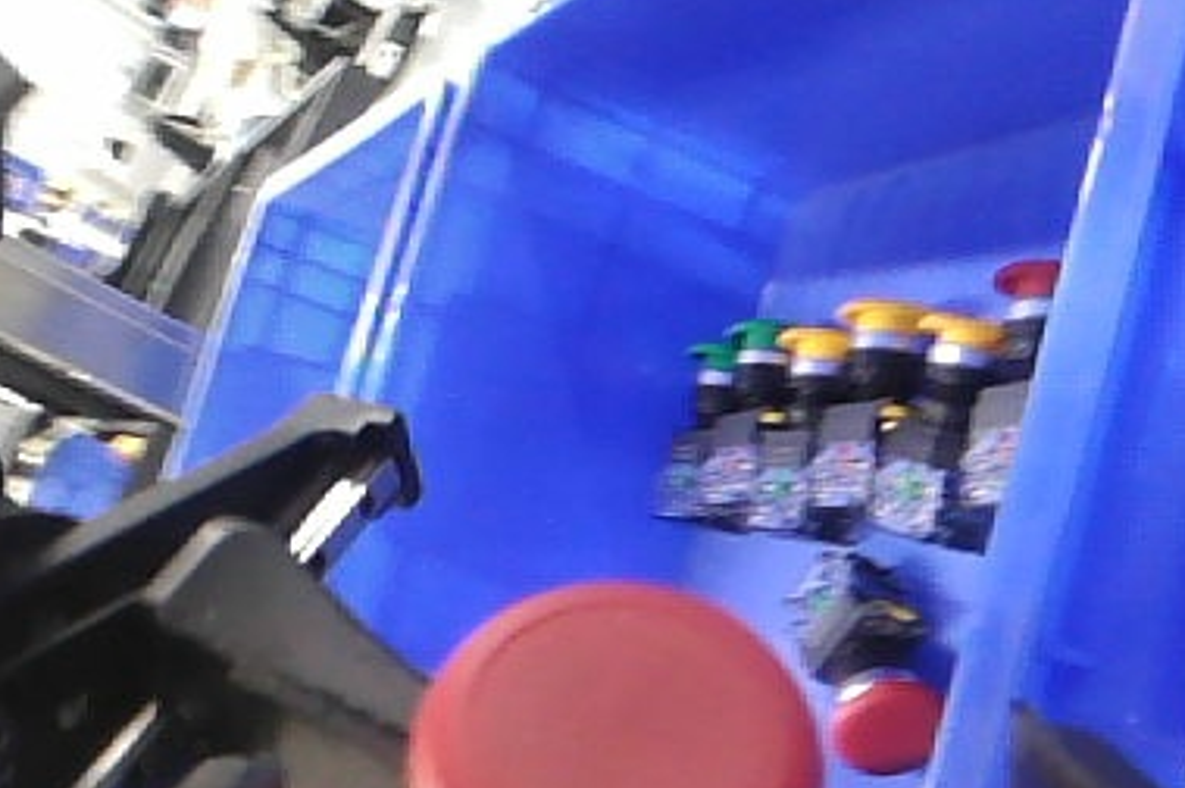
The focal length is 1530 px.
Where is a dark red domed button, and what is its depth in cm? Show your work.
Position in the image: (611, 767)
Edge pixels: (411, 762), (820, 762)
Apparent span = 820 − 411 = 409 px
True span ≈ 3.8 cm
Distance = focal length × true span ÷ apparent span = 1530 × 3.8 ÷ 409 = 14.2 cm
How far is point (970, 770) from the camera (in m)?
0.218
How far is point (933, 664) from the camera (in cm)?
48.0
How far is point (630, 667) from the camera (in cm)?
14.6
